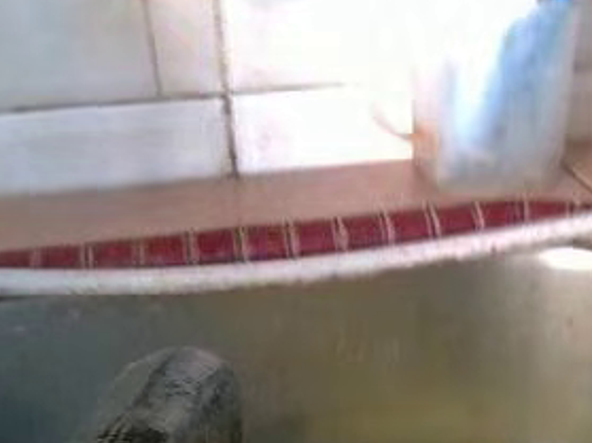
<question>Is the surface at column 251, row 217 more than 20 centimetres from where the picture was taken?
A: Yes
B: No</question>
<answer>A</answer>
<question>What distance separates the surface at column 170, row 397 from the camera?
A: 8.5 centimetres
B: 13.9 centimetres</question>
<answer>A</answer>
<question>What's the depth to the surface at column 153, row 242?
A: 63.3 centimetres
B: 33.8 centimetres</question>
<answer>B</answer>
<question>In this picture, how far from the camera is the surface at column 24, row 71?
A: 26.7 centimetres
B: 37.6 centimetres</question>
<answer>B</answer>
